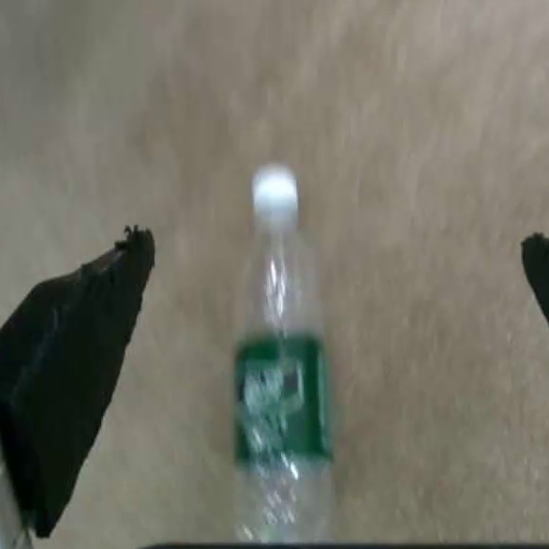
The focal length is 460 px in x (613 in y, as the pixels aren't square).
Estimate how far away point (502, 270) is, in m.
0.327
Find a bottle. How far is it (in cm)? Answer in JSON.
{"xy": [283, 437], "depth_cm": 24.4}
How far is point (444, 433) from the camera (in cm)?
30.0
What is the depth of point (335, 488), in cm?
29.0
